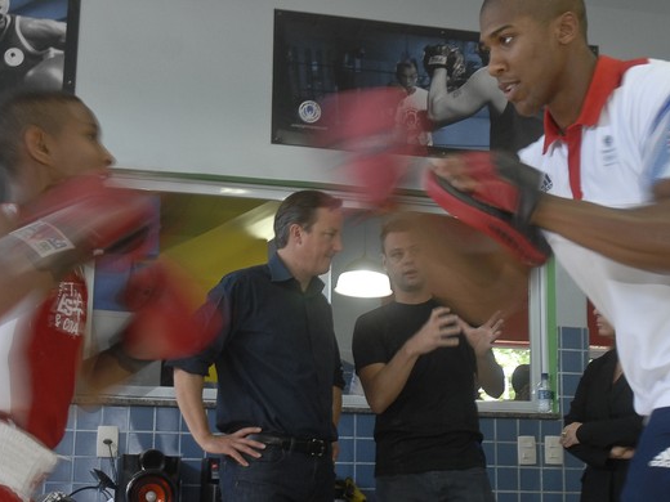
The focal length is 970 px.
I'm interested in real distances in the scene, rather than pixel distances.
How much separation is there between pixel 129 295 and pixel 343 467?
289 cm

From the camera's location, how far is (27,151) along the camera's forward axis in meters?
2.04

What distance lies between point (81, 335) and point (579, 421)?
291 centimetres

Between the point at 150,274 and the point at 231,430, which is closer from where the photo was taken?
the point at 150,274

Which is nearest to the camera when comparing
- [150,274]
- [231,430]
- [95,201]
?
[95,201]

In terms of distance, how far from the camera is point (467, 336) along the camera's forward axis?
12.1ft

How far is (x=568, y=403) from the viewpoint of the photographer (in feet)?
17.8

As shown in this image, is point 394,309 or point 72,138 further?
point 394,309

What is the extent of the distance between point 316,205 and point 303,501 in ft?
3.76

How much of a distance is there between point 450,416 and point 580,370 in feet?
6.51

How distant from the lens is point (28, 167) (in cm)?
204

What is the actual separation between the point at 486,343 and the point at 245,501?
1.06 meters

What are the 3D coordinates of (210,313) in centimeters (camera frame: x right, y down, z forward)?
(-40, 20, 315)

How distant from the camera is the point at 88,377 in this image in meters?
2.25

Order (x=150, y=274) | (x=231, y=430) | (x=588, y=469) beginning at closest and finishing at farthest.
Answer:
1. (x=150, y=274)
2. (x=231, y=430)
3. (x=588, y=469)

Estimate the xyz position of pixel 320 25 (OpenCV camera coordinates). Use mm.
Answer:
(-84, -1277, 5492)

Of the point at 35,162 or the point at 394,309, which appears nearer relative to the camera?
the point at 35,162

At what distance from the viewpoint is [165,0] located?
210 inches

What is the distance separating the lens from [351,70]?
548 cm

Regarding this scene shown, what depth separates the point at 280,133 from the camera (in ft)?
17.4

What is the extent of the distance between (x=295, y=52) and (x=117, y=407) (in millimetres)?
2166

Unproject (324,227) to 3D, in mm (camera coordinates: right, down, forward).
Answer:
(-43, -93, 3799)

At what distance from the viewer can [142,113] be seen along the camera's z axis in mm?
5176
